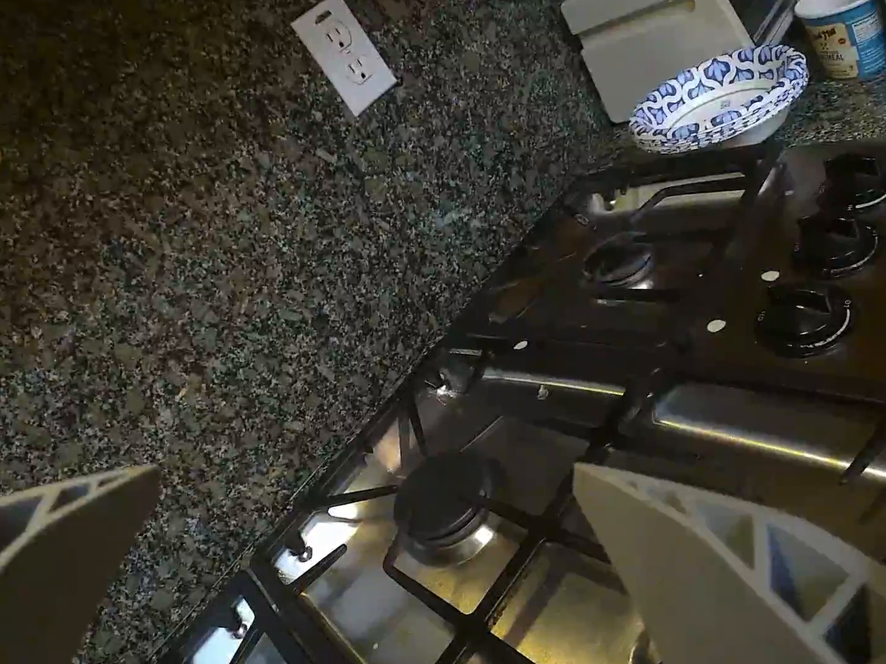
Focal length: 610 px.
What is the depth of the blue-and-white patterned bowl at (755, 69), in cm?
59.0
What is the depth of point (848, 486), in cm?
29.3
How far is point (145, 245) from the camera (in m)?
0.527
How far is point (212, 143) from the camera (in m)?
0.553
